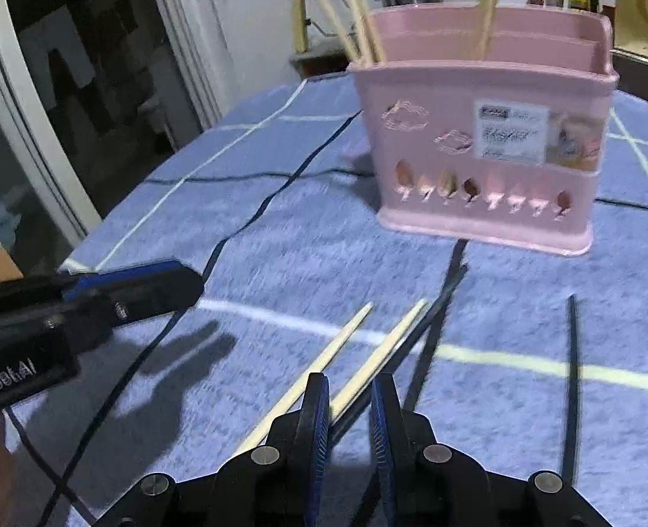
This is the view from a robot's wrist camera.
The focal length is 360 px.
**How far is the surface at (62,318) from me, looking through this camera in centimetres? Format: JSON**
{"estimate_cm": 8.8}

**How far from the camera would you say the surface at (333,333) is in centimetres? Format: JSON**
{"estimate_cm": 18.5}

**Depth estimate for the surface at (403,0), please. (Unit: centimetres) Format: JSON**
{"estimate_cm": 101.5}

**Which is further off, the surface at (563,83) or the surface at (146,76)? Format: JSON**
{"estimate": "surface at (146,76)"}

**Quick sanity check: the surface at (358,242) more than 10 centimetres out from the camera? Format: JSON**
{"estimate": true}

